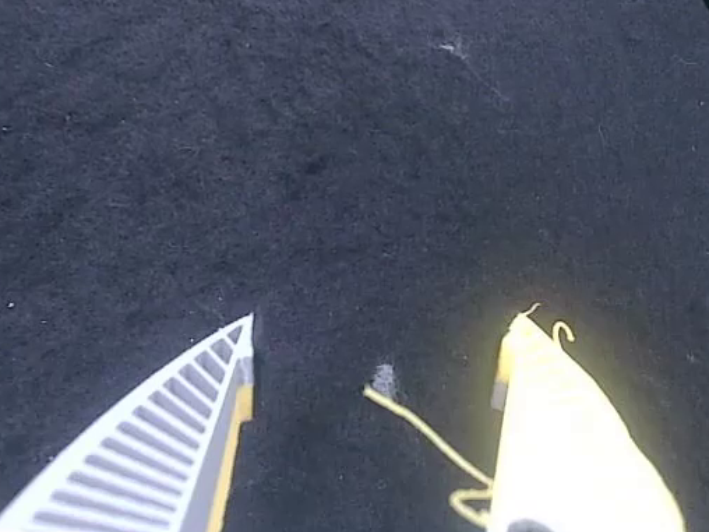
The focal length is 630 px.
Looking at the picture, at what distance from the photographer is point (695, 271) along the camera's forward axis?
0.931 feet

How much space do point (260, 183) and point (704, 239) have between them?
210 millimetres

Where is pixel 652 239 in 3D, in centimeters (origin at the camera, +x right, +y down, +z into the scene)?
(12.8, -1.2, 27.9)

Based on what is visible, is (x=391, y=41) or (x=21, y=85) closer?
(x=21, y=85)

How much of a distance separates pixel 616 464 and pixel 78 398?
12.8 centimetres

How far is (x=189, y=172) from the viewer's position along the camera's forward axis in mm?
198

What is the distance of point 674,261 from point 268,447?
0.20 meters

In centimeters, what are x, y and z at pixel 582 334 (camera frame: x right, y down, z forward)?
(8.5, 2.5, 24.2)

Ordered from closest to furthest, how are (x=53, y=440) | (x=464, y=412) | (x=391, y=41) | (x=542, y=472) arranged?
(x=542, y=472), (x=53, y=440), (x=464, y=412), (x=391, y=41)

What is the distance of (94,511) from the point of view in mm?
83

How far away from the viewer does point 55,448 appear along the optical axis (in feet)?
0.51

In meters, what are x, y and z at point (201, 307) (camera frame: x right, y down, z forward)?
(-0.045, 0.012, 0.184)

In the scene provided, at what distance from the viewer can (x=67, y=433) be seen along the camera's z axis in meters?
0.16

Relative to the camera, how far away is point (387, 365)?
20.2 cm

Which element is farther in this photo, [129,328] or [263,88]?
[263,88]

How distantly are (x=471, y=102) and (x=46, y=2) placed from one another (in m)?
0.16

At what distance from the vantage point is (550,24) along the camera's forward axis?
306 mm

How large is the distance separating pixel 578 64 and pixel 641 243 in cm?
9.2

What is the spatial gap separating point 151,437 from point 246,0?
0.18 meters

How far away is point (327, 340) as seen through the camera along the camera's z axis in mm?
197

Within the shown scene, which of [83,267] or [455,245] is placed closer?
[83,267]

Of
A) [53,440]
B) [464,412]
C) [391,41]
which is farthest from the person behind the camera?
[391,41]

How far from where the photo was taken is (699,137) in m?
0.33
